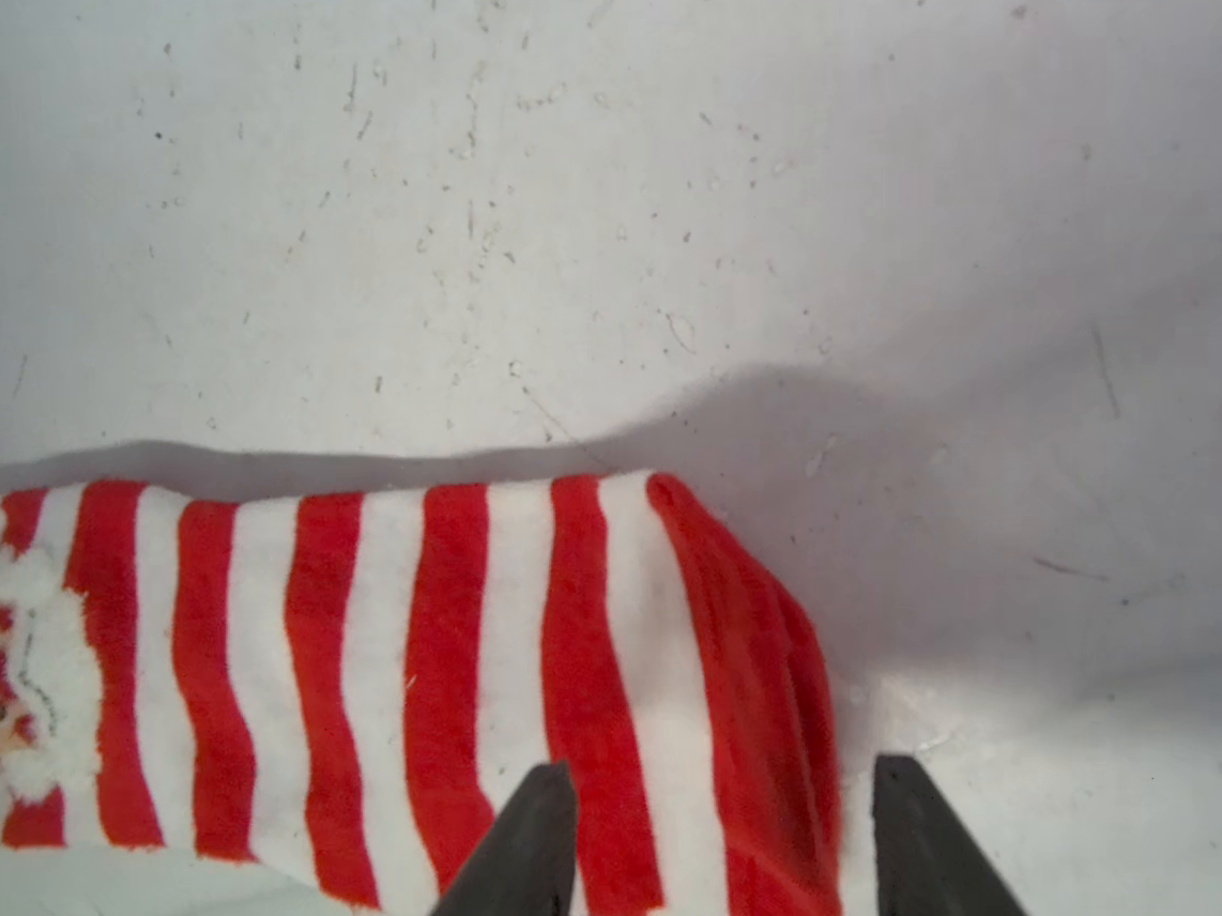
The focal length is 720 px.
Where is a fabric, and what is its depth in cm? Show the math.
Position in the image: (284, 683)
Endpoints: (357, 904), (380, 494)
Apparent size = √((380 − 357)² + (904 − 494)²) = 411 px
True size ≈ 8.2 cm
Distance = focal length × true size ÷ apparent size = 720 × 8.2 ÷ 411 = 14.4 cm
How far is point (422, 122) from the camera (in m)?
0.14
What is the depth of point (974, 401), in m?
0.12
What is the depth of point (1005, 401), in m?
0.12
